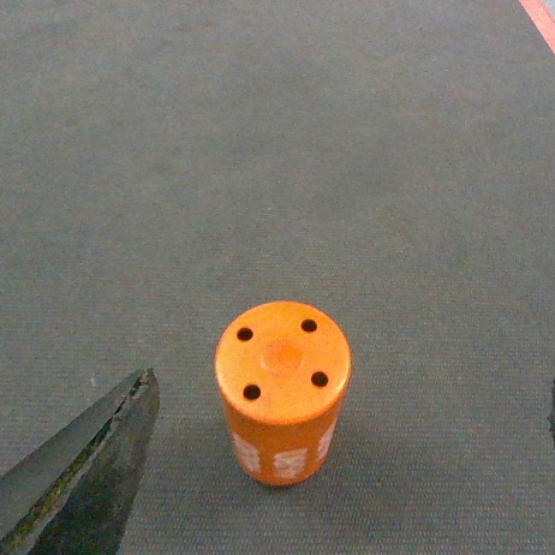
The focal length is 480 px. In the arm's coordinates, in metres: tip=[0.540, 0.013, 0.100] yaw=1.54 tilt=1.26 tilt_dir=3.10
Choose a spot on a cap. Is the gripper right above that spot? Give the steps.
Cap: pixel (281, 391)
Where the gripper would land: (316, 540)
Offset right in the image ≈ -0.016 m
Offset up in the image ≈ 0.022 m
Image right, in the arm's axes = (cos(yaw), sin(yaw)) = (cos(1.54), sin(1.54)) = (0.031, 1.000)
Image up, in the arm's axes = (-sin(yaw), cos(yaw)) = (-1.000, 0.031)
Move = offset right × image right + offset up × image up = -0.016 × (0.031, 1.000) + 0.022 × (-1.000, 0.031) = (-0.022, -0.015) m
Target = tip + move = (0.540, 0.013) + (-0.022, -0.015) = (0.518, -0.002) m
Length of the move = √((-0.022)² + (-0.015)²) = 0.027 m
Lined up (within 0.02 m)? 0.027 ≥ 0.02, so no
